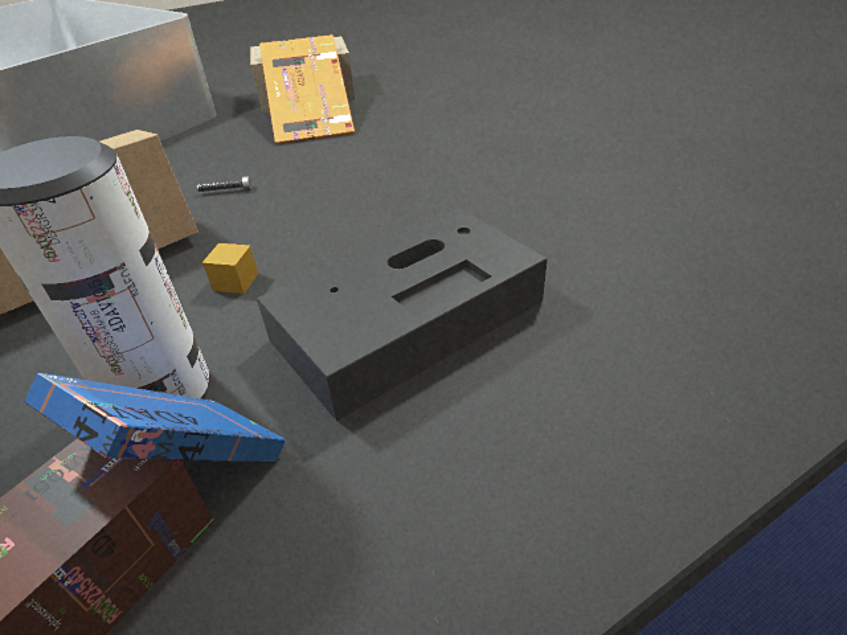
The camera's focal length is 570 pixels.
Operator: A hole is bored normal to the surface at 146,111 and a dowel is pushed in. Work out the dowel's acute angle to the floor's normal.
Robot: 90 degrees
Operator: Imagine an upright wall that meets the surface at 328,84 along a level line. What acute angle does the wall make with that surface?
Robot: 62 degrees
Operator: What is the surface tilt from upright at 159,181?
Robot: 11 degrees
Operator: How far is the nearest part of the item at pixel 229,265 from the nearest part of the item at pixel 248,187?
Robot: 4.4 in
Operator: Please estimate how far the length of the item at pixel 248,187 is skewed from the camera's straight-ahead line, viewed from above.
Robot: 86 degrees
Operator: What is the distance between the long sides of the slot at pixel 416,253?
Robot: 0.6 in
